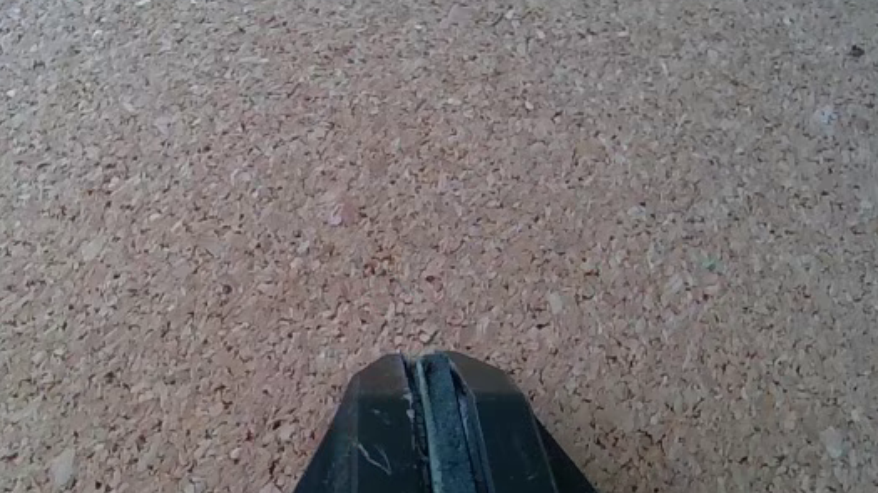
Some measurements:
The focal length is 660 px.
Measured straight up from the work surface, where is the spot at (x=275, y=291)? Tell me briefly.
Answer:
Its height is 0.0 inches.
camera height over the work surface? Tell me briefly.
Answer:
It's 4.0 inches up.
